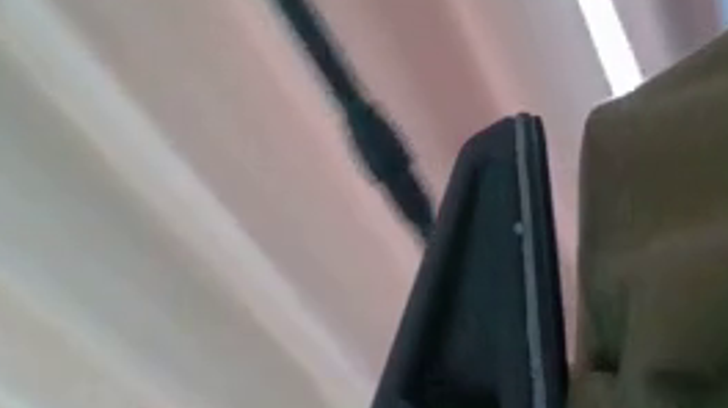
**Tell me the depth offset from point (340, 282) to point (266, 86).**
-196 millimeters

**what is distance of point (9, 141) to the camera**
778 millimeters

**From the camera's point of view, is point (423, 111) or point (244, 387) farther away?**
point (244, 387)

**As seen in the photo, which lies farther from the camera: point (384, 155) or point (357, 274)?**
point (357, 274)

